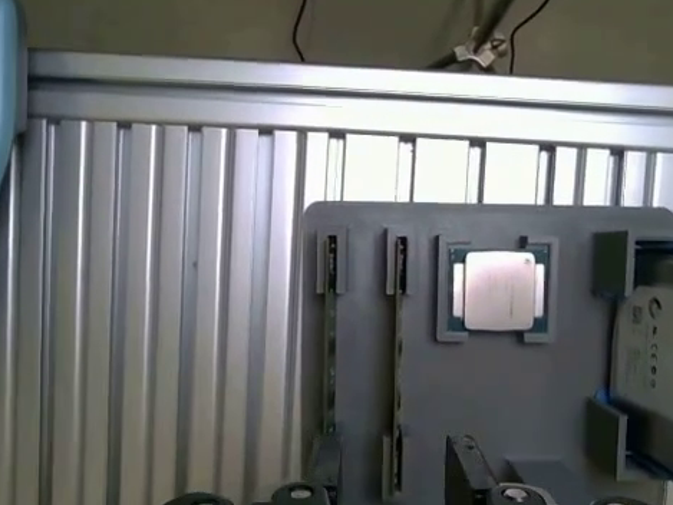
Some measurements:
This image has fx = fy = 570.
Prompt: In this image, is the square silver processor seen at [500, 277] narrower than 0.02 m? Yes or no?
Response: No

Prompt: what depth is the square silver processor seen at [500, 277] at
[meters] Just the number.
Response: 0.300

